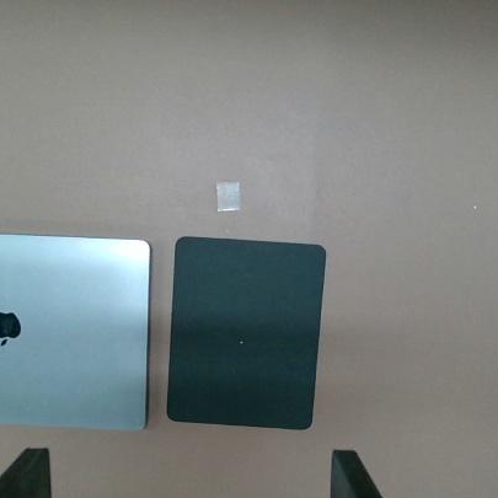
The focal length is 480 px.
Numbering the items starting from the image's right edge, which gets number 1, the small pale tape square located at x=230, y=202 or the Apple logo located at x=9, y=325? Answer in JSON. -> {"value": "the small pale tape square"}
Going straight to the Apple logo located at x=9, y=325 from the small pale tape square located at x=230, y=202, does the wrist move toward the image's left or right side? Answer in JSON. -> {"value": "left"}
